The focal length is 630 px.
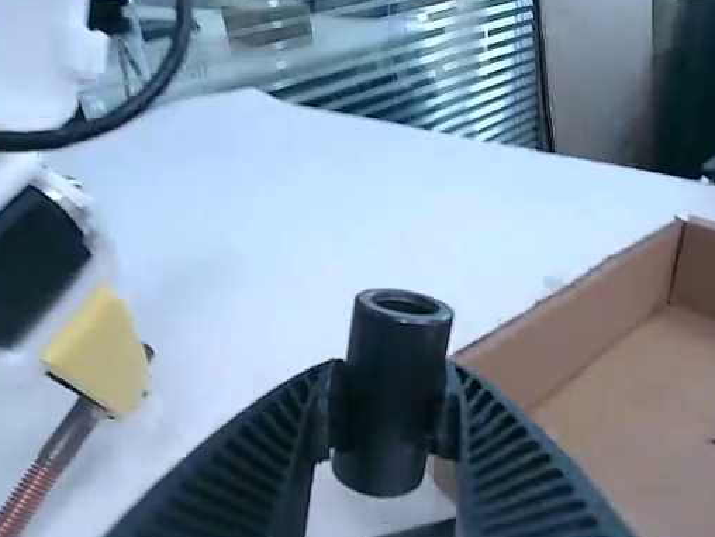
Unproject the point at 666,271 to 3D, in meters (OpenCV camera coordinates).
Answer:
(0.137, 0.001, 0.274)

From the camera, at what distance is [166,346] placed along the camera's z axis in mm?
286

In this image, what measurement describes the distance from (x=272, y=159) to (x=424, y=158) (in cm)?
11.3

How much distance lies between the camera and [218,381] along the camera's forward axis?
26.1 cm

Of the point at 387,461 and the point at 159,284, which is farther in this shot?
the point at 159,284

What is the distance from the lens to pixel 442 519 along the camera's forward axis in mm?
192

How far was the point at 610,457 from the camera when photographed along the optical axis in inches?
8.02

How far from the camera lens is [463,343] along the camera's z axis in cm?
26.6

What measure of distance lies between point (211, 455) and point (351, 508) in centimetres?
11.8

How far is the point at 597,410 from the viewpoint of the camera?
0.729 ft

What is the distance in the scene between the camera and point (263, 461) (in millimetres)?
95

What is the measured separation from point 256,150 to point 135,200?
0.108m

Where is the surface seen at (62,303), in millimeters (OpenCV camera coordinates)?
(-79, 10, 177)

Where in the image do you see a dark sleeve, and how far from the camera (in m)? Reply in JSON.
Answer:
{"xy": [400, 341], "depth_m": 0.110}

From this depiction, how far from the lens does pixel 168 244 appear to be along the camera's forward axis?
0.372 metres

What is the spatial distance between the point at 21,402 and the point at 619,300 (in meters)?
0.244

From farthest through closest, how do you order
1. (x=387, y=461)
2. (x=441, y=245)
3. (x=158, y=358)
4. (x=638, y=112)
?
(x=638, y=112) > (x=441, y=245) > (x=158, y=358) > (x=387, y=461)

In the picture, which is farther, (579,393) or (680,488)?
(579,393)
